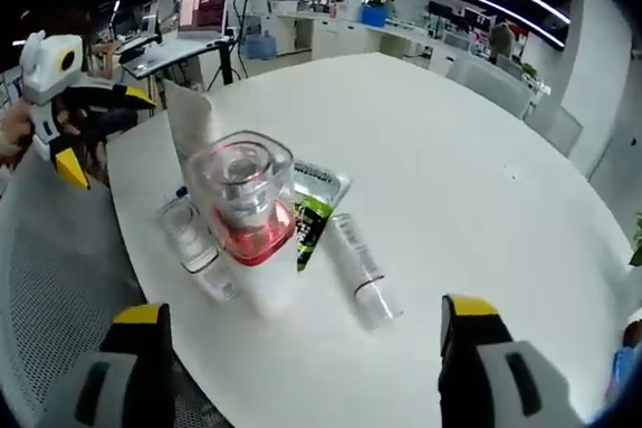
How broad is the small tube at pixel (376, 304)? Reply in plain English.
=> The width of the small tube at pixel (376, 304) is 3 cm.
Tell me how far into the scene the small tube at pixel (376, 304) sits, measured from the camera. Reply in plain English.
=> The small tube at pixel (376, 304) is at a depth of 19 cm.
